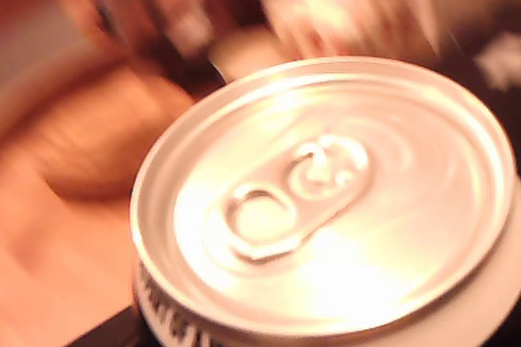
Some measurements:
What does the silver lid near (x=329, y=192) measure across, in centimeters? ~5.0 cm.
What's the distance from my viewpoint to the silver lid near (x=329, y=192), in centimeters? ~7.9 cm.
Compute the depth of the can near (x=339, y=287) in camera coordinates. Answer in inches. ~2.7 in.
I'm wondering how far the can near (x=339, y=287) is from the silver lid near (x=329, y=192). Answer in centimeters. ~1.4 cm.
